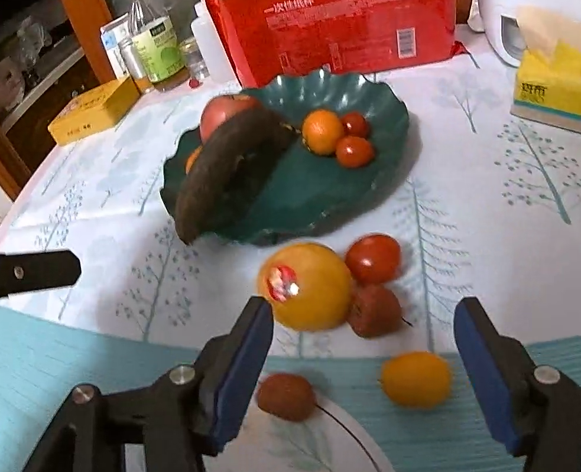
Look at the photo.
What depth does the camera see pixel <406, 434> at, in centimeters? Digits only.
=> 16.9
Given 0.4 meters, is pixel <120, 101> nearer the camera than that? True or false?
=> false
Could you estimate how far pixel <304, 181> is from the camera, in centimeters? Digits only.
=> 30.9
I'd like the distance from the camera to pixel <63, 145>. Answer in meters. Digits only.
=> 0.593
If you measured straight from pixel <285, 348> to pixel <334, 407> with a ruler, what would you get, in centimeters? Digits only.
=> 5.1
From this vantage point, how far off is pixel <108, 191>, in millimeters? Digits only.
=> 416
